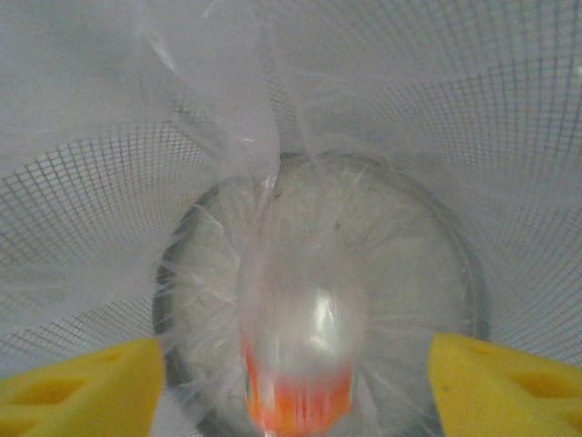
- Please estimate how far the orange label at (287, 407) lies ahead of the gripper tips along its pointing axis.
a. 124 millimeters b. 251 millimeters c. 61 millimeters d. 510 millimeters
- c.
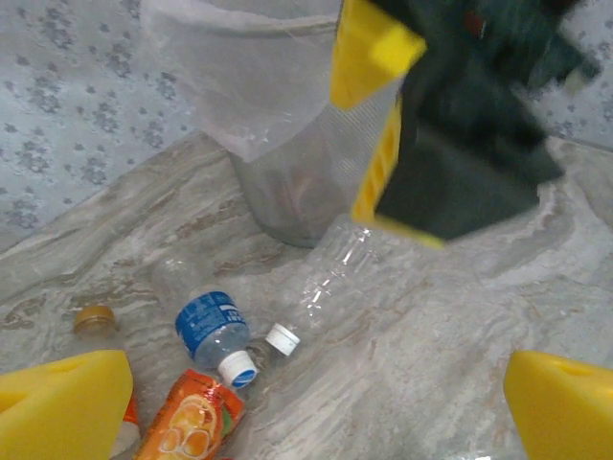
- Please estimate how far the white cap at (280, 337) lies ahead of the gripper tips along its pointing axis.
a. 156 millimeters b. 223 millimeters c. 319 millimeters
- b.
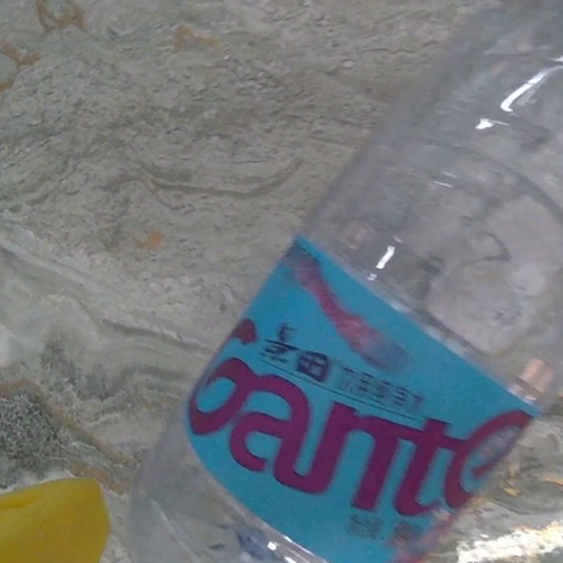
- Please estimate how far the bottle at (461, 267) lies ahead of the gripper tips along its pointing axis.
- 20 millimeters
